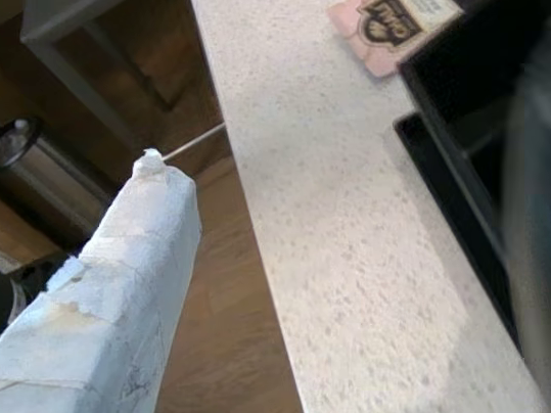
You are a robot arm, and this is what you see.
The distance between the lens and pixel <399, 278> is 0.30 metres.
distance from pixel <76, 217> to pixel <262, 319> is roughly 0.59 metres
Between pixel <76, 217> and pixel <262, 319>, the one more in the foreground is pixel <262, 319>.
